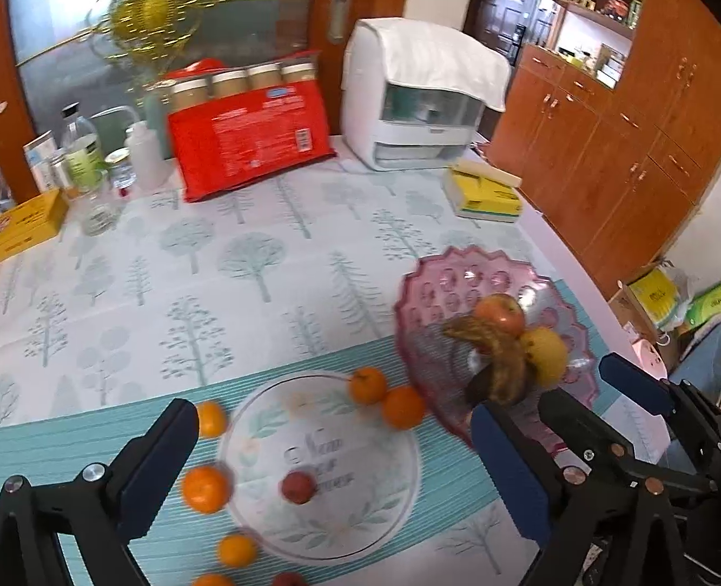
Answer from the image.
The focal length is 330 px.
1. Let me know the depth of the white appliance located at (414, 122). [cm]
The camera is 54.2cm from the white appliance located at (414, 122).
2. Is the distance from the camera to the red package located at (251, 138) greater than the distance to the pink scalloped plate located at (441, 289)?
Yep.
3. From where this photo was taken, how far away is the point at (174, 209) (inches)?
Roughly 18.9in.
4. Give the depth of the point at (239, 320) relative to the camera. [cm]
The point at (239, 320) sits about 37.7cm away.
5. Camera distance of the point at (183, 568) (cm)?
I'd say 19.6cm.
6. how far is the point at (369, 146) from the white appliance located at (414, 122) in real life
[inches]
The distance is about 3.8in.
